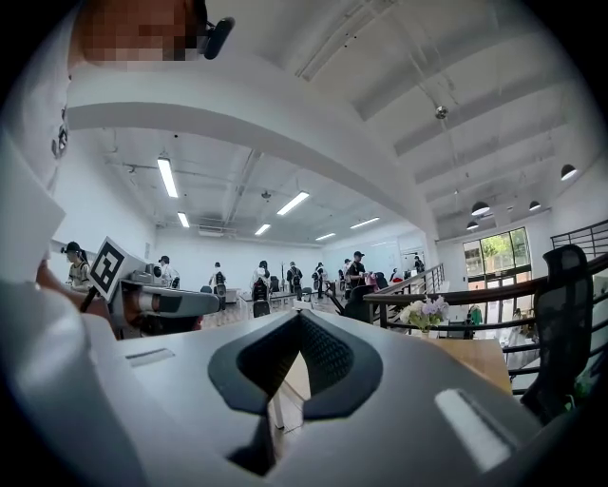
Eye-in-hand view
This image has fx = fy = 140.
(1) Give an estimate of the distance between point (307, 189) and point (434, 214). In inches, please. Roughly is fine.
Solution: Estimated: 225 in.
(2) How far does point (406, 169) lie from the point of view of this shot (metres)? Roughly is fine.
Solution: Looks like 3.21 m.
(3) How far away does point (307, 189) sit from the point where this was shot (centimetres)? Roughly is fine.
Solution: Maybe 411 cm.
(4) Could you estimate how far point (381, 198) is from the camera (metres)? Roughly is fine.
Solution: Close to 1.81 m.
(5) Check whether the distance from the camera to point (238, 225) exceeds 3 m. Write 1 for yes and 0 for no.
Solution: 1
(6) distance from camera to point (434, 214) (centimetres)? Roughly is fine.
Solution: Point (434, 214) sits about 494 cm away.
